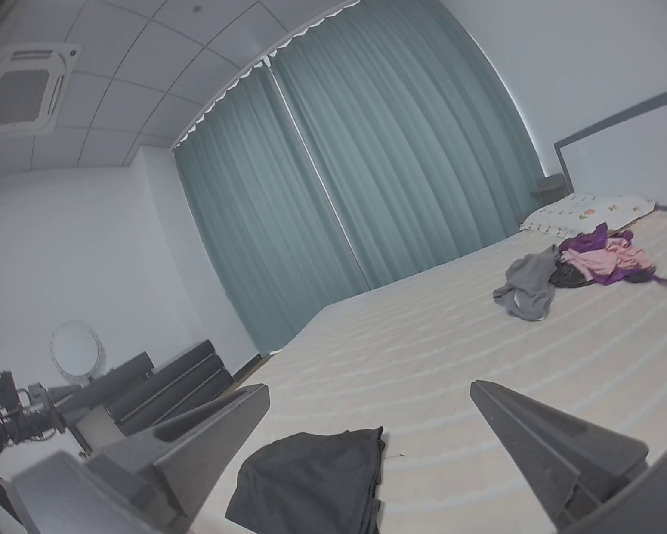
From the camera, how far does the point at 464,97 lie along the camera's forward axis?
4.175 feet

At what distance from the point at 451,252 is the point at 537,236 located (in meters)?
0.719

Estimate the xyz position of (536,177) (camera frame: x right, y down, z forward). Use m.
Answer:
(1.525, -0.717, 1.225)

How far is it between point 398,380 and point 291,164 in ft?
6.273

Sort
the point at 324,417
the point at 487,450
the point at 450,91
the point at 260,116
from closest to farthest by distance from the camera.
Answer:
the point at 487,450, the point at 324,417, the point at 450,91, the point at 260,116

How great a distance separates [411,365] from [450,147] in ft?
5.245

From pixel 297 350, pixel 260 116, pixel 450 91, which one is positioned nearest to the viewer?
pixel 297 350

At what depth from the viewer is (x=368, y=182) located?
1.699m

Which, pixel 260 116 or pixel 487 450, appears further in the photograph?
pixel 260 116

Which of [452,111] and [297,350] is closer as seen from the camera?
[297,350]

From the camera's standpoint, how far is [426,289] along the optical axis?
1034mm

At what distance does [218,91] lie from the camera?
6.525 ft

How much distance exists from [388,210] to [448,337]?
131.5cm

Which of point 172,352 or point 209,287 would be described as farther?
point 209,287

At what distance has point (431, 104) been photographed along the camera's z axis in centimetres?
137.8

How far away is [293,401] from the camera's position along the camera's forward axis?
612 millimetres

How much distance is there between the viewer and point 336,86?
1.603 meters

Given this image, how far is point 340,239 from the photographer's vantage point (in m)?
1.881

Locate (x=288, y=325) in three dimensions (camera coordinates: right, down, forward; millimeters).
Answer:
(-480, 612, 2308)

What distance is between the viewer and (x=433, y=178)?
4.960 ft

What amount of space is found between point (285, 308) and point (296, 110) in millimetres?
1888

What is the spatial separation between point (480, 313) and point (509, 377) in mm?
293

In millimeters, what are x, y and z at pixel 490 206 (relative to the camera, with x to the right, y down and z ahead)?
(1167, -473, 1406)
